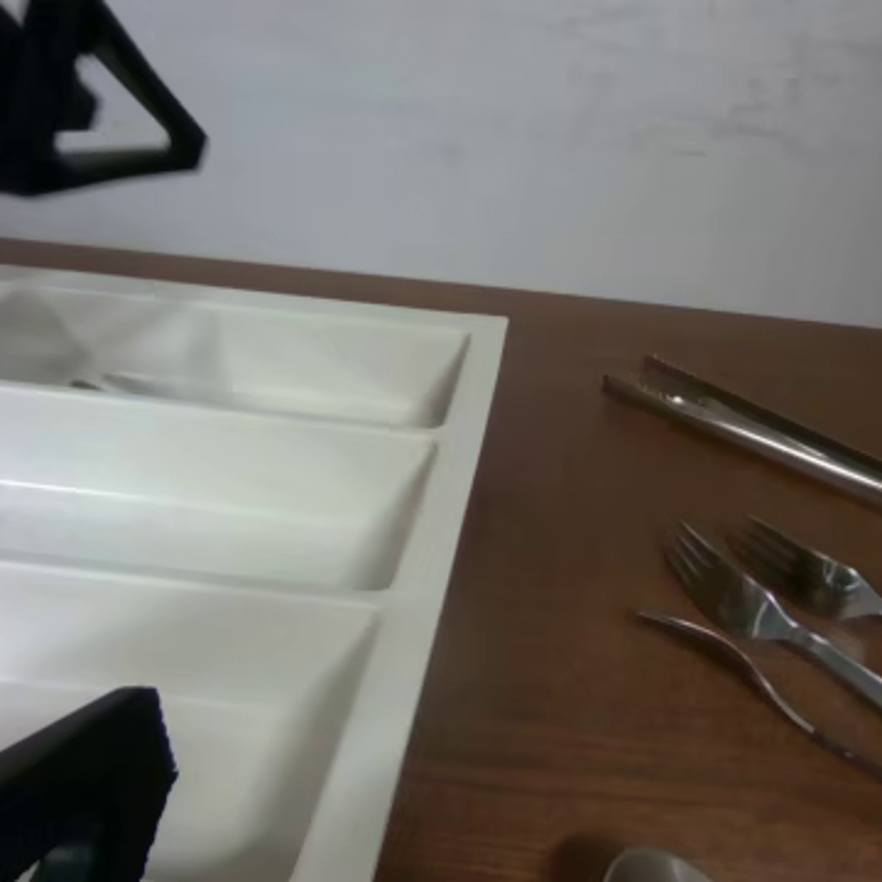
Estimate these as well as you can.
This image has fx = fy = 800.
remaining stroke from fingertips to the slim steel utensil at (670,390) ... 15.1 inches
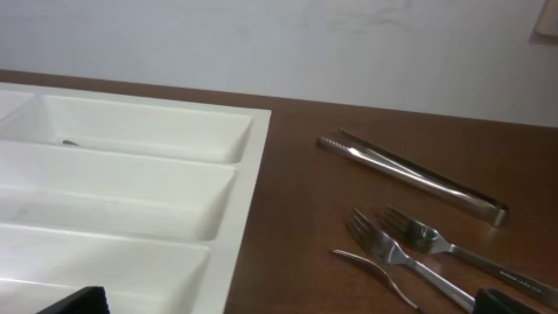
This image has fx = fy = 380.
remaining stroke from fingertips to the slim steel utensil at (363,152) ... 14.4 inches
